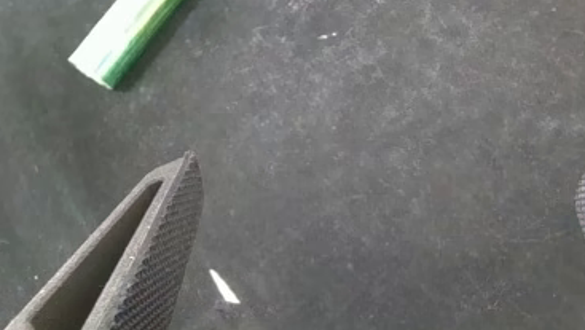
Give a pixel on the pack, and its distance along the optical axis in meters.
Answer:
(131,23), 0.323 meters

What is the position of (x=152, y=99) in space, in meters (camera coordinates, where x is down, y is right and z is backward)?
(-0.038, -0.081, -0.317)

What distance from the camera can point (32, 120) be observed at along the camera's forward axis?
339mm

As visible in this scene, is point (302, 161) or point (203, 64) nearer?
point (302, 161)

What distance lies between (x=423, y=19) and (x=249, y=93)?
0.103m

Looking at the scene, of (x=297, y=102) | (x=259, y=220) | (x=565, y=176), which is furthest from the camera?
(x=297, y=102)

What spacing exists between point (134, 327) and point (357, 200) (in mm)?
166

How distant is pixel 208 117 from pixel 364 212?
0.108 m

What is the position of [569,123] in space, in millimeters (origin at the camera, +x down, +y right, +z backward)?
(-20, 130, -231)

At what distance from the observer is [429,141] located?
250mm

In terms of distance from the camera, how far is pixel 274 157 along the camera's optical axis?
275 mm

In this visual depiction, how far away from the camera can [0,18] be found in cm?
38.5

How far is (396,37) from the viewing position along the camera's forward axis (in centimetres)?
28.0

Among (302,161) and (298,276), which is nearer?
(298,276)

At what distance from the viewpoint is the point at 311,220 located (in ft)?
0.833

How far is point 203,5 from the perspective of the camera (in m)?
0.334

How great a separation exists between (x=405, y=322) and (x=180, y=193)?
0.138m

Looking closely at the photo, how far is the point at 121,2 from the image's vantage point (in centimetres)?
33.1
